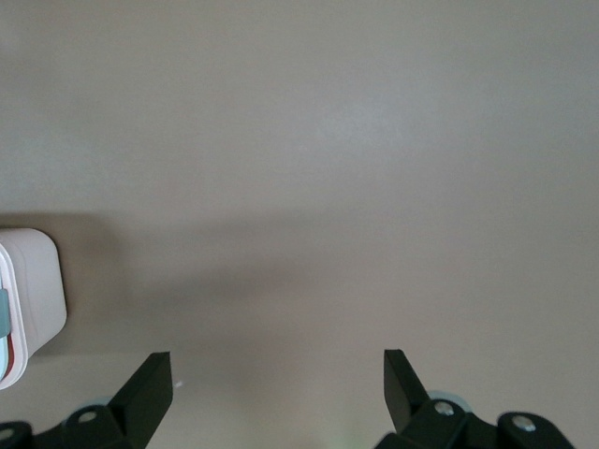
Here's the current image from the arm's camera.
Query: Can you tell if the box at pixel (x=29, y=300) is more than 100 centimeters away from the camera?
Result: No.
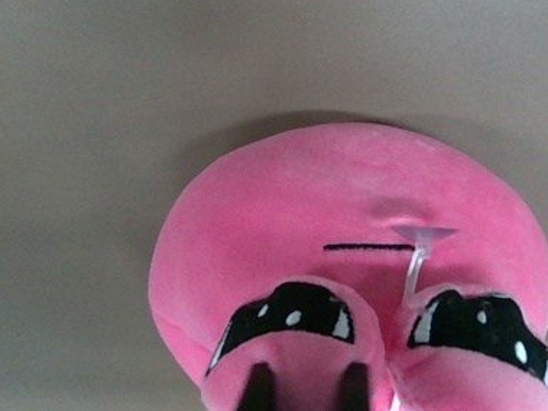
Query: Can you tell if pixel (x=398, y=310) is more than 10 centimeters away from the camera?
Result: Yes.
